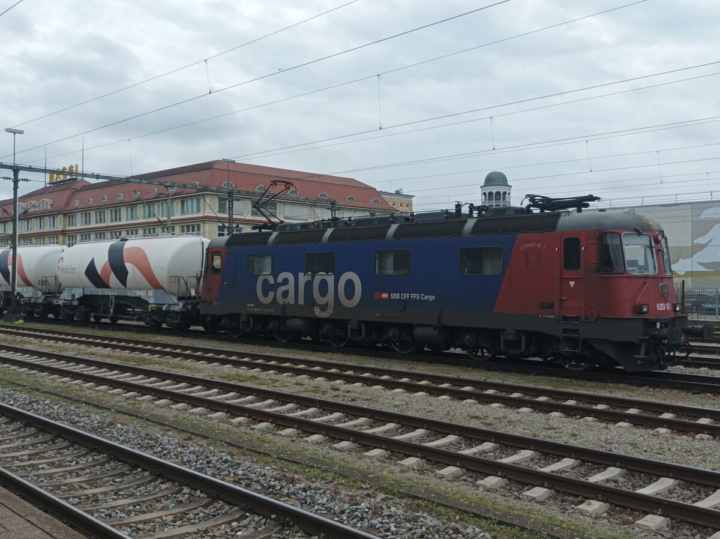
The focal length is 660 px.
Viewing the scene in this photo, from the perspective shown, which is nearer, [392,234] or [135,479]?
[135,479]

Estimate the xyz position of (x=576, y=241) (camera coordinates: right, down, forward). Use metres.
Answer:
(4.62, -0.59, 14.16)

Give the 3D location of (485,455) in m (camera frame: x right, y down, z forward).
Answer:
(1.60, 2.37, 8.48)

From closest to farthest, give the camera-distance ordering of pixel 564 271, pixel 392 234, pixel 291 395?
1. pixel 291 395
2. pixel 564 271
3. pixel 392 234

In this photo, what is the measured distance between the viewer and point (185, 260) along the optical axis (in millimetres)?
24953

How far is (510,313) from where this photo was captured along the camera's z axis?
49.8 feet

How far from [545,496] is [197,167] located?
239ft

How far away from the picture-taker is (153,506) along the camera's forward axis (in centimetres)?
674

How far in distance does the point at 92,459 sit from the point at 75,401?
417cm

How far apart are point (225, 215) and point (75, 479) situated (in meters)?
63.9

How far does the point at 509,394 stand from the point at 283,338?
10.5 meters

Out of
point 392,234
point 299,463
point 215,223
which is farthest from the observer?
point 215,223

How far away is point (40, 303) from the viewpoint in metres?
32.1

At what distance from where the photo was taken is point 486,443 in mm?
8914

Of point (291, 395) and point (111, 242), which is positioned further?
point (111, 242)

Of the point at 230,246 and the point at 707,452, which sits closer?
the point at 707,452

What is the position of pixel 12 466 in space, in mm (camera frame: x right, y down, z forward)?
(-4160, 2362, 7965)

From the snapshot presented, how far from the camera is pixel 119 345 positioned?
20.6m

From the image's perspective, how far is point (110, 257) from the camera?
27234mm

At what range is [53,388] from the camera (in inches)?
533

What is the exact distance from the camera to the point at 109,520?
20.6 feet

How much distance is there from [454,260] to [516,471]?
930cm

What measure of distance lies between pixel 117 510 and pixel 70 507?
509 mm
